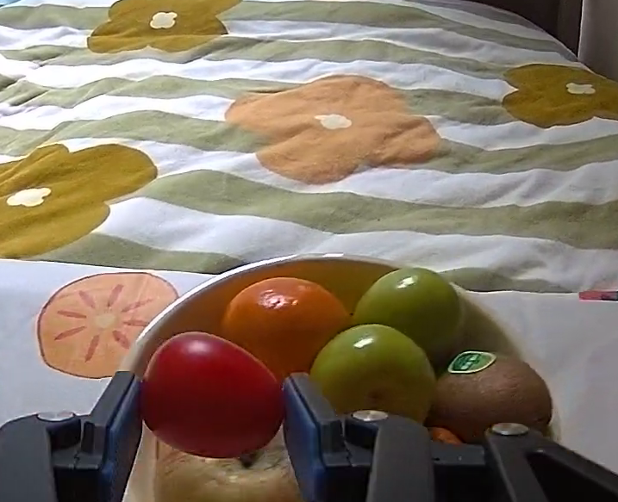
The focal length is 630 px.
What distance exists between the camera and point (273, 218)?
28.05 inches

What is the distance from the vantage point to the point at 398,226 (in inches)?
28.17

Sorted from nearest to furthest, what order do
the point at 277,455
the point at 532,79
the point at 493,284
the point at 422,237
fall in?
the point at 277,455
the point at 493,284
the point at 422,237
the point at 532,79

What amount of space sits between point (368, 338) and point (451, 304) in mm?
57

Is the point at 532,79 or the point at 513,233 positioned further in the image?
the point at 532,79

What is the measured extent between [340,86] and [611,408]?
2.382 feet

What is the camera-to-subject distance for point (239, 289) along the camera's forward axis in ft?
1.087

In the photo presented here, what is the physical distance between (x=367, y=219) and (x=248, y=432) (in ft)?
1.976

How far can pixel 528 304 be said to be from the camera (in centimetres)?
37.3

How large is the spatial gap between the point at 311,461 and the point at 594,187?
74.1cm

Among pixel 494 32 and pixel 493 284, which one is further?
pixel 494 32

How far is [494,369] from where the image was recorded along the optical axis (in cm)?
26.6

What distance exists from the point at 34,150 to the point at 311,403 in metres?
0.815

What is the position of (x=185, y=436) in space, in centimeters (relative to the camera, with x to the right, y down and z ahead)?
(-2.5, 4.0, 13.1)

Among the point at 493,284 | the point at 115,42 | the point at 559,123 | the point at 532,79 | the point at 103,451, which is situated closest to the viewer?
the point at 103,451

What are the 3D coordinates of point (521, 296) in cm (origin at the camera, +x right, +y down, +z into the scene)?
(13.1, 2.8, 37.8)

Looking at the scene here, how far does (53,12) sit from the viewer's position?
45.66 inches

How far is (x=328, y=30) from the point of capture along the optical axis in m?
1.082

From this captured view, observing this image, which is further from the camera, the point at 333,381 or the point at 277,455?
the point at 333,381

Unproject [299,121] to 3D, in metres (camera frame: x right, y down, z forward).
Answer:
(-0.011, -0.176, 0.867)

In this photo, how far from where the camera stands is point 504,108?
926 mm

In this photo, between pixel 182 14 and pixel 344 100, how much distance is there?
16.57 inches

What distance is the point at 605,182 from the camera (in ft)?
2.448
